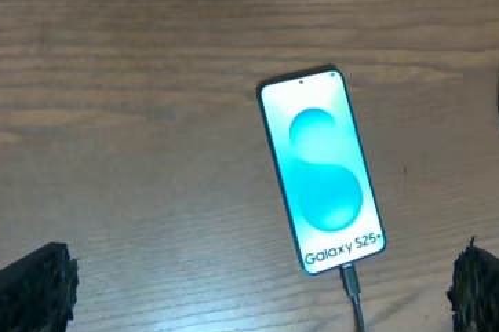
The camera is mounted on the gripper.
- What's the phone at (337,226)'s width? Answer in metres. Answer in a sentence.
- The phone at (337,226) is roughly 0.074m across.
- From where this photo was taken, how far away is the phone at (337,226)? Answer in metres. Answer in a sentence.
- From the lens, the phone at (337,226) is about 0.364m away.
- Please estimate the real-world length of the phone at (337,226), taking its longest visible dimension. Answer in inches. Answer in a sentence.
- The length of the phone at (337,226) is about 6.3in.
